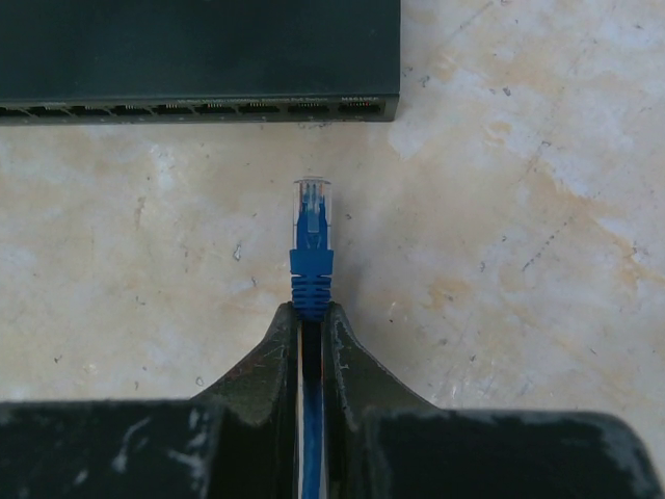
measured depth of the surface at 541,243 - 15 centimeters.
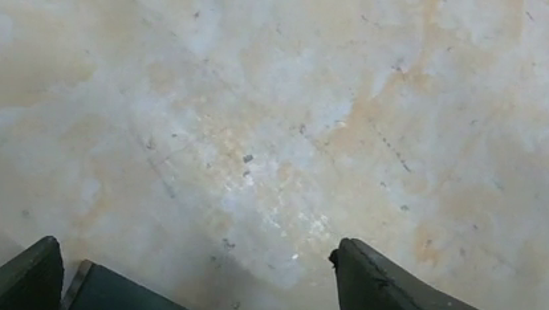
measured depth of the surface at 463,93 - 23 centimeters.
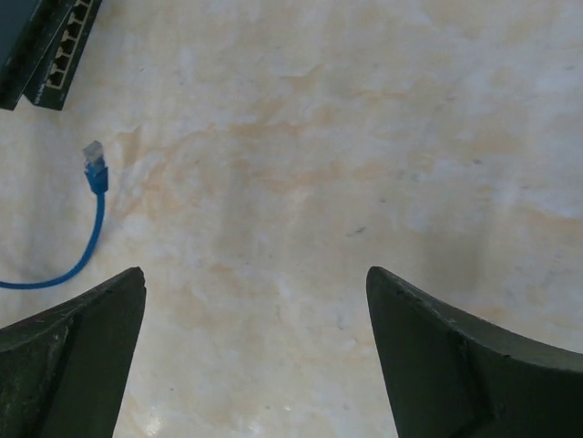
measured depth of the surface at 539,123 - 18 centimeters.
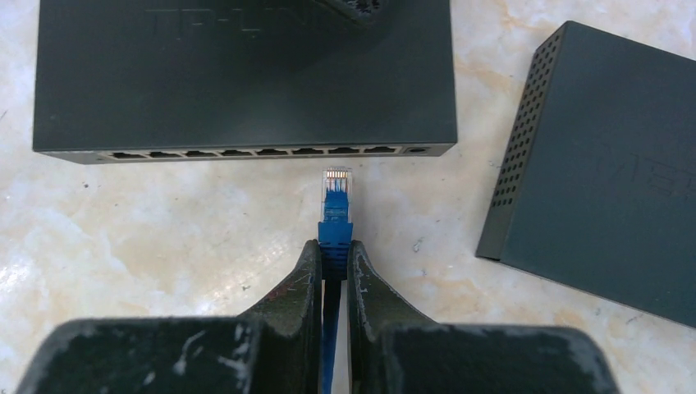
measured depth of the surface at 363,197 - 16 centimeters.
